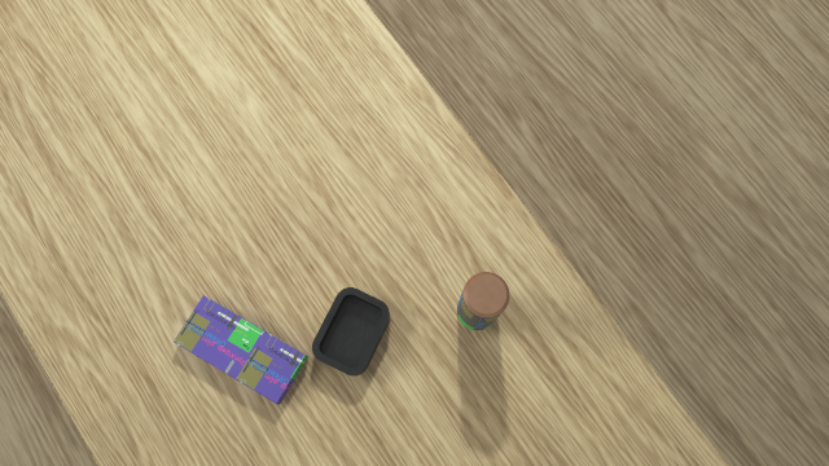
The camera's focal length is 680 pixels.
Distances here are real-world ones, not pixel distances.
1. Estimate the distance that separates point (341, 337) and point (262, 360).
103 mm.
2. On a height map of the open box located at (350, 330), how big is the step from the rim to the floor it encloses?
24 mm.
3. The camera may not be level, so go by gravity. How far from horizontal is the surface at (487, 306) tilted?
1°.
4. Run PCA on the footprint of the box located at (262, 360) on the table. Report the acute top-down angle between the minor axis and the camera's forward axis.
30°.
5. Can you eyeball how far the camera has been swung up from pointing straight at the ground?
15°.
